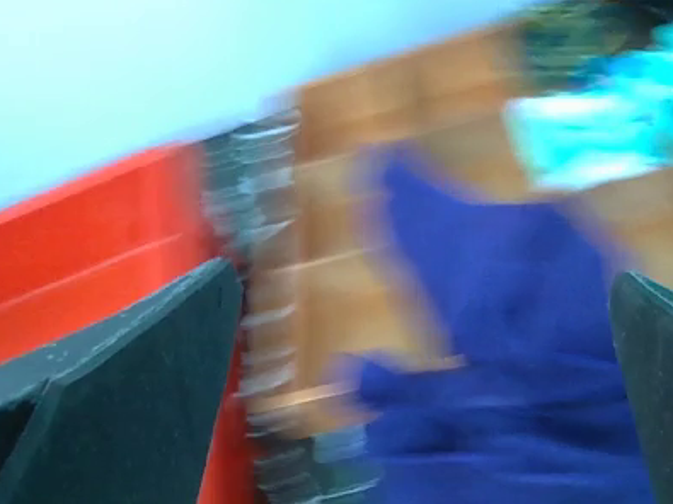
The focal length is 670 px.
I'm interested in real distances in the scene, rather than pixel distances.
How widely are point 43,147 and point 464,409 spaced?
0.453 meters

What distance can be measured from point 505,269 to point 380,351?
0.081 m

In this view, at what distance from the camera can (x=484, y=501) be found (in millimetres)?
299

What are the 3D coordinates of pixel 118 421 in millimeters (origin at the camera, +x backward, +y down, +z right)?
(-100, 24, -30)

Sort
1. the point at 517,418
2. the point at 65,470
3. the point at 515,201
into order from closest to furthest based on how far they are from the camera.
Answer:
the point at 65,470
the point at 517,418
the point at 515,201

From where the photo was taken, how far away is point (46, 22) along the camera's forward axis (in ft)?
1.645

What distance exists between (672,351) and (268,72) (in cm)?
48.5

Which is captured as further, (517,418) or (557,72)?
(557,72)

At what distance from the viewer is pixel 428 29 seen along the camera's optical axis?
52.0cm

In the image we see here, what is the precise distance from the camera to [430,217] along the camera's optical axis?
37.9 centimetres

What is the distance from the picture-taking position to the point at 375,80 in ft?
1.627

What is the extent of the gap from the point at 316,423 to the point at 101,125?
1.123ft

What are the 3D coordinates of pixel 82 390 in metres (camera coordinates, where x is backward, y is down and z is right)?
(-0.091, 0.017, -0.032)

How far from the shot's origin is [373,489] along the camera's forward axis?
1.118 ft

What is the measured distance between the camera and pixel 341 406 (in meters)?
0.368

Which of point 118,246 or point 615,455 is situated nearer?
point 615,455

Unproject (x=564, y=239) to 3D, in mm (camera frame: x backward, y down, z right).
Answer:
(-325, -6, 115)

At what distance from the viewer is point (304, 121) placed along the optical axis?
0.497 meters

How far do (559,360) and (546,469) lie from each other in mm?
50

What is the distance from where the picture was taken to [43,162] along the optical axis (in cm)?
61.9

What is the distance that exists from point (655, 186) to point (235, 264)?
290mm

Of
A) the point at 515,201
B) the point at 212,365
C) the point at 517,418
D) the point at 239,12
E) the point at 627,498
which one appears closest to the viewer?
the point at 212,365
